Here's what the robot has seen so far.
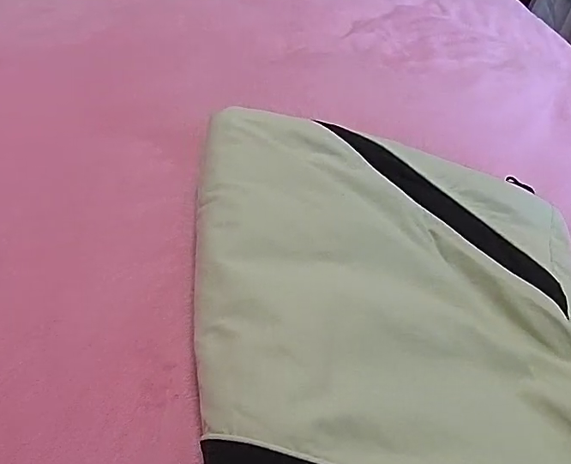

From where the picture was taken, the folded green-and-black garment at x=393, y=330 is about 0.31m away.
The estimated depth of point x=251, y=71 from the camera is 0.61m.
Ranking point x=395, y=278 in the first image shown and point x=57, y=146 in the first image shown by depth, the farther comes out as point x=57, y=146 in the first image shown.
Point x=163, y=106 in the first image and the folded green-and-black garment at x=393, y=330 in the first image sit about 0.36m from each other.
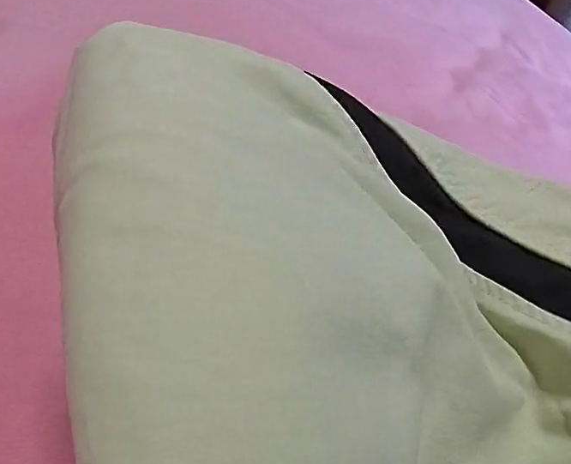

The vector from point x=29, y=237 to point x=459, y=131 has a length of 0.45m.
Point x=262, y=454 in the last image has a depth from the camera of 0.08m.
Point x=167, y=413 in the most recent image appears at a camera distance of 0.08m.
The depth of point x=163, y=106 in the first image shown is 0.54m.
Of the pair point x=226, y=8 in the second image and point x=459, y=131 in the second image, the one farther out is point x=226, y=8 in the second image.
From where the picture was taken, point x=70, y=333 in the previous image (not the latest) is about 0.32m away.
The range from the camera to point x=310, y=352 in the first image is 0.28m.
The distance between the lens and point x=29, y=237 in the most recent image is 0.39m.
